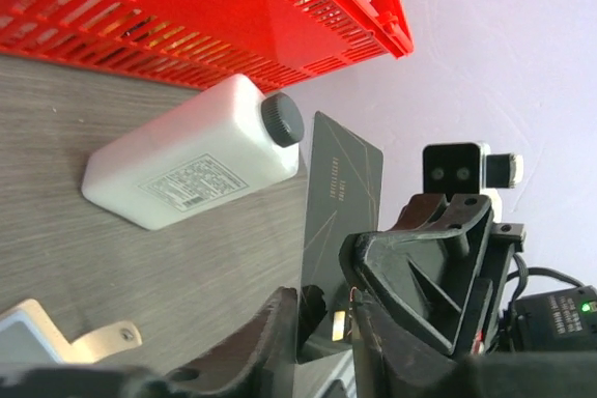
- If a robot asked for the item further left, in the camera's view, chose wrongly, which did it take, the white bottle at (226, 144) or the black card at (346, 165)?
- The black card.
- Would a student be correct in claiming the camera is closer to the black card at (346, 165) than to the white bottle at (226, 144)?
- Yes.
